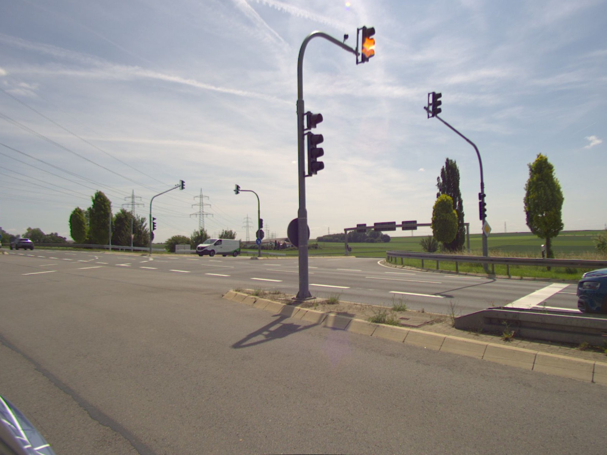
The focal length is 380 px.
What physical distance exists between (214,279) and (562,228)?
1742cm

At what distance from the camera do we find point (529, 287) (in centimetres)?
1206

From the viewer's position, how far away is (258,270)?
64.9 feet

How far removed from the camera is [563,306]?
842 cm

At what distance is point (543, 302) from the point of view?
28.5 feet

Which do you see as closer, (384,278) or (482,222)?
(384,278)

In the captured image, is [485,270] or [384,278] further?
[485,270]

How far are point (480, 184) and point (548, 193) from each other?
12.2 feet

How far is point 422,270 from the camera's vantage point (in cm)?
2045

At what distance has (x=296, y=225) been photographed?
7816mm

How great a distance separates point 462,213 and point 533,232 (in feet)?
76.6

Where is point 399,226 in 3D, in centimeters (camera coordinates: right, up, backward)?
(1858, 23, -7258)

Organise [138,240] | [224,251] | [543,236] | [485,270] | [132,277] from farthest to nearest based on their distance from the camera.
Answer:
[138,240] > [224,251] > [543,236] > [485,270] > [132,277]

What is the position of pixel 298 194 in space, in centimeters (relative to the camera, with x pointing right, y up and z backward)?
(-10, 65, -768)

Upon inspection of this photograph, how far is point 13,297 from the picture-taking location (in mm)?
9563

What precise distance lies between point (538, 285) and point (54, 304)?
48.0 ft

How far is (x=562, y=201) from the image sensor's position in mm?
19104

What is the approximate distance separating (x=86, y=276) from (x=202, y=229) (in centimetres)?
6041

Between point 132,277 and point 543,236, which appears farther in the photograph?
point 543,236

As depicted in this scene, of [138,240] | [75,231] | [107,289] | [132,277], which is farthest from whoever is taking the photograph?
[75,231]

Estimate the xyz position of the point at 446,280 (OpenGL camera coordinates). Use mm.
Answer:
(5673, -2050, -14859)

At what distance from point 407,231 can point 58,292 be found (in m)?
67.7

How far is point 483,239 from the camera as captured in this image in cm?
1808
